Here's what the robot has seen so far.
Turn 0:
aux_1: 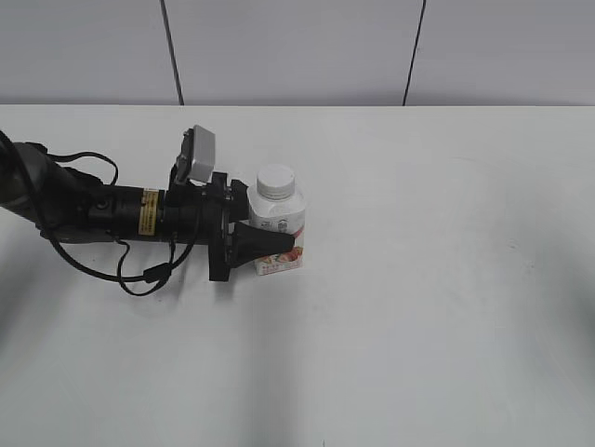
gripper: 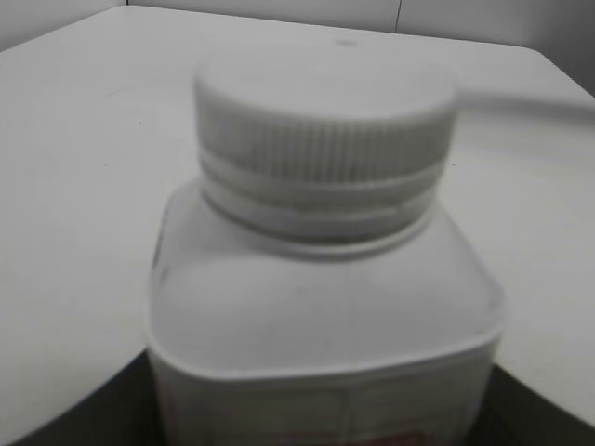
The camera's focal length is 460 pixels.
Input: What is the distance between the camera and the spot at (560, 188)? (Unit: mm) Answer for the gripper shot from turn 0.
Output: 300 millimetres
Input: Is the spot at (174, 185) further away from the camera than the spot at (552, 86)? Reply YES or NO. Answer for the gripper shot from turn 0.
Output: NO
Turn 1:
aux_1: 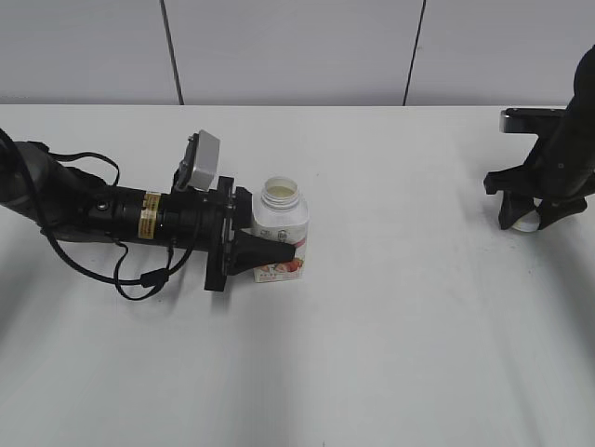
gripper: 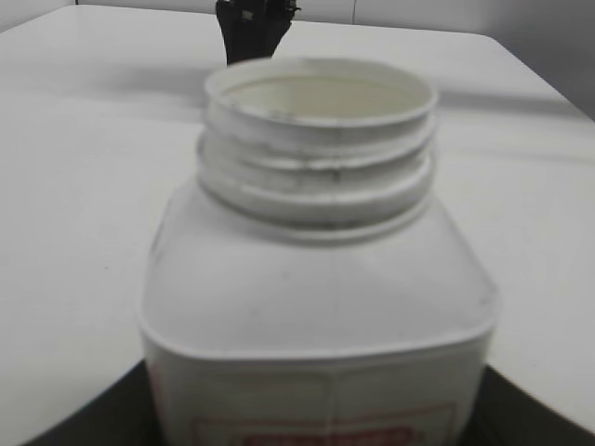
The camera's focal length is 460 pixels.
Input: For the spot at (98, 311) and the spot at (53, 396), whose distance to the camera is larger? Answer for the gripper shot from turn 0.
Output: the spot at (98, 311)
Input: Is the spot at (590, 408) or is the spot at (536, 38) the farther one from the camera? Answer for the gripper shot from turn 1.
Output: the spot at (536, 38)
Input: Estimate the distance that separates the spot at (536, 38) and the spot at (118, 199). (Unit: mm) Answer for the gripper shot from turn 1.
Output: 581 millimetres
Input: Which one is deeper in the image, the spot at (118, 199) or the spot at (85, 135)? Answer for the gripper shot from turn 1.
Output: the spot at (85, 135)
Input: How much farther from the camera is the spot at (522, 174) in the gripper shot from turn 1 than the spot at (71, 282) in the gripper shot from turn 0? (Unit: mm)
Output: 100 millimetres
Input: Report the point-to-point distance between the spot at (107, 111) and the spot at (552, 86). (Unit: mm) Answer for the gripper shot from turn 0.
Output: 424 millimetres
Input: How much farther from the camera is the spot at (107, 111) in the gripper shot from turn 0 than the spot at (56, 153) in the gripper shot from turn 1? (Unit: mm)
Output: 62 millimetres
